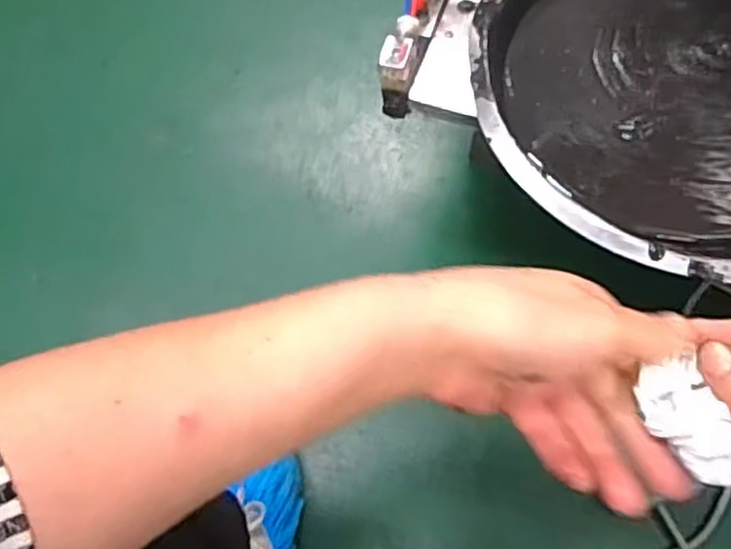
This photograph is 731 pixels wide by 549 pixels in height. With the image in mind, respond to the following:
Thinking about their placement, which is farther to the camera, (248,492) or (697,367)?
(248,492)

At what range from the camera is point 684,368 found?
1.052 ft

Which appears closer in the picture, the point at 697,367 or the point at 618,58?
the point at 697,367

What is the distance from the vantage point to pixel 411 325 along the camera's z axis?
26.3 centimetres

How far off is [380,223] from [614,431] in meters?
0.51

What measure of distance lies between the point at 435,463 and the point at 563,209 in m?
0.39

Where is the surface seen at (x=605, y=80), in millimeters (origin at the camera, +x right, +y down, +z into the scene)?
(155, -128, 445)

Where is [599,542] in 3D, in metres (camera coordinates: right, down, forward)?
(0.204, 0.230, 0.682)

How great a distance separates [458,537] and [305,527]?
143mm

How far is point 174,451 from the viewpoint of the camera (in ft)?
0.77

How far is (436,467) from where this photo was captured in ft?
2.33

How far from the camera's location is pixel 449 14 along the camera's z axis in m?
0.51

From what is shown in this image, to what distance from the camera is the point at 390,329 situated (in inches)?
10.28

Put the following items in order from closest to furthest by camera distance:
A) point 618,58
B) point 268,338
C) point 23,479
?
point 23,479 → point 268,338 → point 618,58

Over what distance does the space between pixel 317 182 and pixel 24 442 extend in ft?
2.06

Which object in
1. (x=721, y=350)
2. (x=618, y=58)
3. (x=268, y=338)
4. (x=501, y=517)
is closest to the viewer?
(x=268, y=338)

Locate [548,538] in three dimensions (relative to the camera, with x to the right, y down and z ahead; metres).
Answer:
(0.161, 0.230, 0.688)

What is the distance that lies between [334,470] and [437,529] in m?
0.11

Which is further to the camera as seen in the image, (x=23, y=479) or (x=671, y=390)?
(x=671, y=390)

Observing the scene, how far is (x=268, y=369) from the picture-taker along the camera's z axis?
24.9cm

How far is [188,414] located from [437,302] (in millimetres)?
97

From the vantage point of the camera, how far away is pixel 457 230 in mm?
789

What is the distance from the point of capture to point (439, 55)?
1.659 ft
